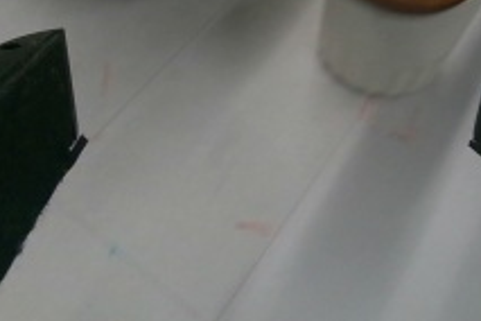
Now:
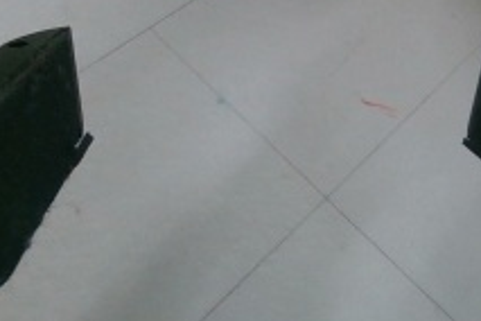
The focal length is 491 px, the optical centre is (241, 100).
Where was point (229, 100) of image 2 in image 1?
[119, 249]
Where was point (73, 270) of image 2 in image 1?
out of view
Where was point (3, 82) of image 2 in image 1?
on the gripper
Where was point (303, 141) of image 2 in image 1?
[187, 276]
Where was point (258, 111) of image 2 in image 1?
[146, 255]
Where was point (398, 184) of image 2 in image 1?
[272, 301]
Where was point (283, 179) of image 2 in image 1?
[172, 318]
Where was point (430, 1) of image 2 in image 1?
[292, 107]
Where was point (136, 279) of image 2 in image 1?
out of view
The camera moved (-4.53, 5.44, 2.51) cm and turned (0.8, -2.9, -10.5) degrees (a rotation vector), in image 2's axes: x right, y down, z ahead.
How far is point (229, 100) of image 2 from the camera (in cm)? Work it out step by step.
Same point in image 1: (119, 249)
Lens distortion: small
Corrected for the turn = (119, 249) rotated by (-0.8, 2.9, 10.5) degrees = (119, 232)
Shift in y = 232 - 100 = 132 px
Pixels from centre = 232 - 100 = 132 px
Depth = (focal length · move down - pixels from centre · move ahead) / shift = (491 · 5.44 - 132 · 2.51) / 132 = (2671.04 - 331.32) / 132 = 2339.72 / 132 = 17.7 cm
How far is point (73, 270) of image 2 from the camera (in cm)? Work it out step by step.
Same point in image 1: out of view, so can't triangulate
Estimated depth ≈ 14.0 cm
